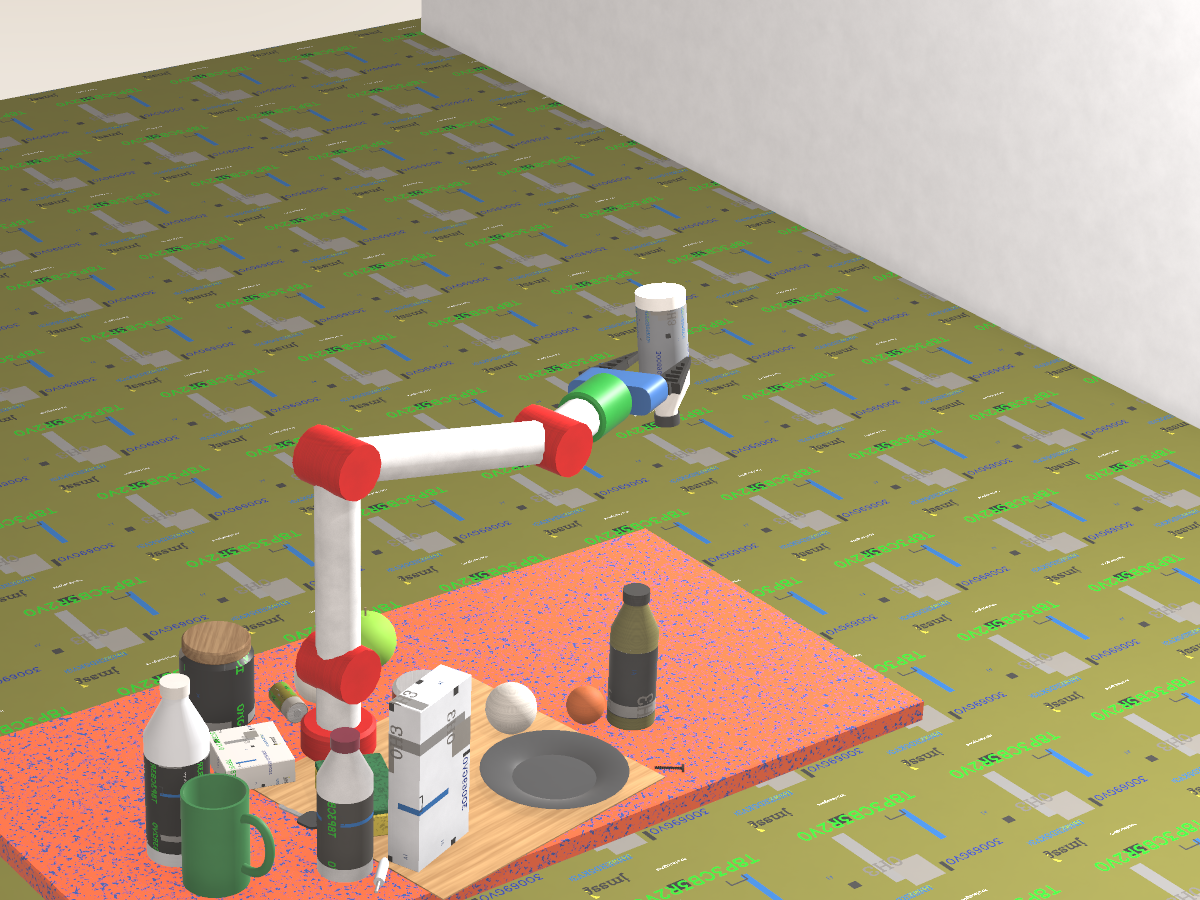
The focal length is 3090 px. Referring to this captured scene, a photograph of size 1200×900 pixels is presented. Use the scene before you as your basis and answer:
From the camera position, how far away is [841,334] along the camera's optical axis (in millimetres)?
6708

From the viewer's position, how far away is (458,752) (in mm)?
3139

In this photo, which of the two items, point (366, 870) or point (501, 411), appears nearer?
point (366, 870)

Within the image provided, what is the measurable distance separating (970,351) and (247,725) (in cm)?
356.5

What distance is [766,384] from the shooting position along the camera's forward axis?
21.187 ft

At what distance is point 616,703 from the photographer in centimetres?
339.3

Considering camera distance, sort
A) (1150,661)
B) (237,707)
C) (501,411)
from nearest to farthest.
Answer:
(237,707)
(1150,661)
(501,411)

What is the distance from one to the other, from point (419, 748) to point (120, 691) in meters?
2.26

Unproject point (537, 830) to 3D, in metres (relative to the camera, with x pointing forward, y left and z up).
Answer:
(3.211, 0.065, -0.395)

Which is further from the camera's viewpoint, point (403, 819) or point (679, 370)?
point (679, 370)

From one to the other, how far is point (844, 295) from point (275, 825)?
12.710 feet

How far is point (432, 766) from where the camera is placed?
3.10 metres

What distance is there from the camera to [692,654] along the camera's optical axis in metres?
3.56

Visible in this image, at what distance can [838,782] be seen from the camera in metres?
5.05

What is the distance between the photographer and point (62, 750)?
10.899 ft

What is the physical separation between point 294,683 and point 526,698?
266 millimetres

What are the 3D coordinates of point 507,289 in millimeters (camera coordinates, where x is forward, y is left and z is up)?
(6866, 205, 356)
